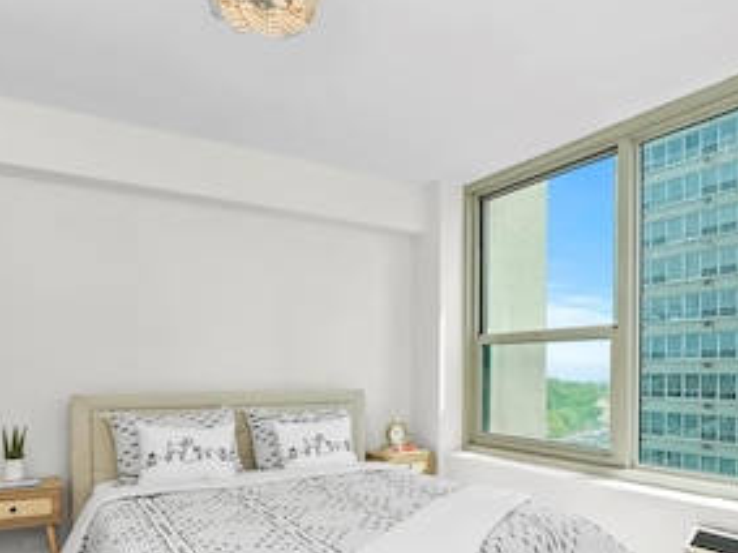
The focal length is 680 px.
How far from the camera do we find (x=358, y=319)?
459 cm

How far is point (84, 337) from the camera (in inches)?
148

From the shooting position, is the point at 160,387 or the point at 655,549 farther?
the point at 160,387

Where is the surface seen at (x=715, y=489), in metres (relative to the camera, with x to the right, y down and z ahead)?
(1.59, 0.97, 2.88)

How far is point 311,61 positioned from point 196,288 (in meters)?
1.60

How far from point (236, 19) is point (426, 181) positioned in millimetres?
2586

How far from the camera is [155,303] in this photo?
3.96 metres

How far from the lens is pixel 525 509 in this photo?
240 centimetres

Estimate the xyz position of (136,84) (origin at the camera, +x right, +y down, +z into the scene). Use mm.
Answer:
(-1007, -828, 3349)

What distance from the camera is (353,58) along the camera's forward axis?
3.01 m

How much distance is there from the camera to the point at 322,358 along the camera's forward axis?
4414 mm

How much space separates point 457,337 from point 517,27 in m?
2.29

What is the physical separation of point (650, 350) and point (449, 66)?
172 centimetres

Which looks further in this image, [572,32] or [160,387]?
[160,387]

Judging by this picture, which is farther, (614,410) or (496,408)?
(496,408)

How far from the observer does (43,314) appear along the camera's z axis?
145 inches

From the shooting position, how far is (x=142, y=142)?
385 cm

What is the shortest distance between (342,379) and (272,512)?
74.9 inches

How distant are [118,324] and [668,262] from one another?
290 cm

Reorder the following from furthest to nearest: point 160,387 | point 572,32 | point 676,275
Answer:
point 160,387
point 676,275
point 572,32

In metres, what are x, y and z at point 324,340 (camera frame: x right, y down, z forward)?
(-0.26, 0.43, 4.44)

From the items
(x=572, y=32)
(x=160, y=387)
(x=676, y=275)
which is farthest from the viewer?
(x=160, y=387)

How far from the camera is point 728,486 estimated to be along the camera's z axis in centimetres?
284
